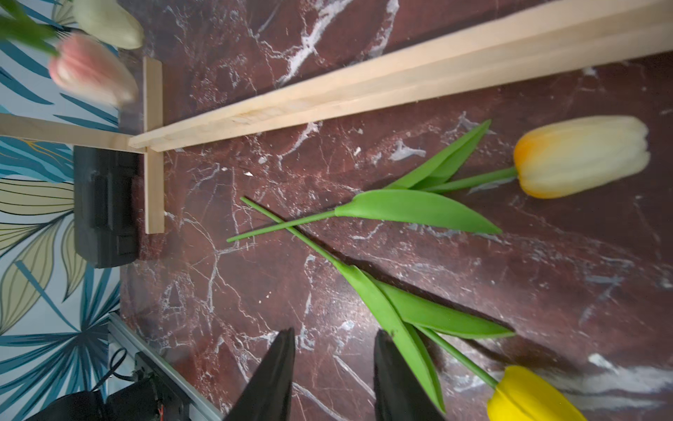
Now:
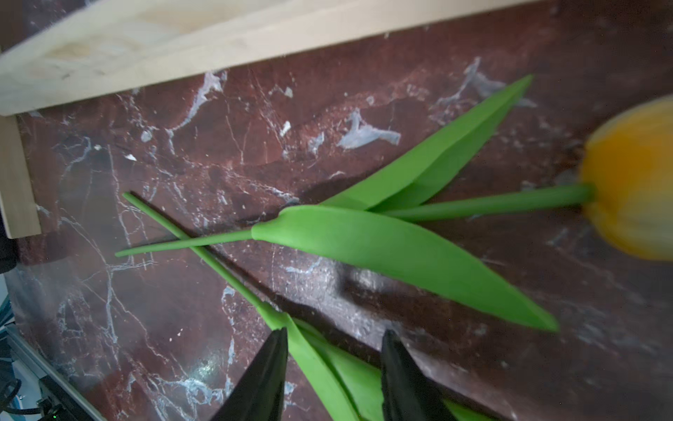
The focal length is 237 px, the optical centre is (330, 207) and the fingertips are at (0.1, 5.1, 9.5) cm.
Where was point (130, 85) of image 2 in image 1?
[260, 130]
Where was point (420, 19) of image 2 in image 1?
[435, 94]
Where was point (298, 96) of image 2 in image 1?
[366, 133]
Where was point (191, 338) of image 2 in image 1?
[277, 298]
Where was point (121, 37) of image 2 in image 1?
[283, 107]
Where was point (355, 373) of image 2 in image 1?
[400, 295]
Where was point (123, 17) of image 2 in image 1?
[290, 99]
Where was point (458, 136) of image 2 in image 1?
[454, 149]
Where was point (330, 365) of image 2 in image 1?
[383, 293]
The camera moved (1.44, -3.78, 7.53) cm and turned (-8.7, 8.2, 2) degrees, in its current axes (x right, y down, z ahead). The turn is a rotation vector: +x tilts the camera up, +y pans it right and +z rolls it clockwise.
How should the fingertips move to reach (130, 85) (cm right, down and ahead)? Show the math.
Same point in image 1: (260, 130)
Lens distortion: small
With the camera's turn undone = (260, 130) rotated by (8.7, -8.2, -2) degrees = (211, 85)
Disparity in x = 211 - 130 = 81 px
Pixels from centre = 211 - 330 = -119 px
Depth = (focal length × move right - pixels from centre × move ahead) / disparity = (237 × 1.44 - (-119) × 7.53) / 81 = (341.28 - (-896.07)) / 81 = 1237.35 / 81 = 15.3 cm
Right of the camera ≈ -13.0 cm
Down from the camera ≈ -7.4 cm
From the fingertips = (right, down, depth) - fingertips = (-13.0, -7.4, 15.3) - (0.1, 5.1, 9.5) = (-13.1, -12.5, 5.8) cm
Between the fingers? no
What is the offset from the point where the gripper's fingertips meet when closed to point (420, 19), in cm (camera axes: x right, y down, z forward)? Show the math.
Same point in image 1: (435, 94)
Lens distortion: small, but non-square pixels can throw off triangulation
Depth by eye ≈ 7.5 cm
Right of the camera ≈ 2.9 cm
Down from the camera ≈ -5.6 cm
From the fingertips = (right, down, depth) - fingertips = (2.9, -5.6, 7.5) - (0.1, 5.1, 9.5) = (2.8, -10.7, -2.0) cm
Between the fingers? no
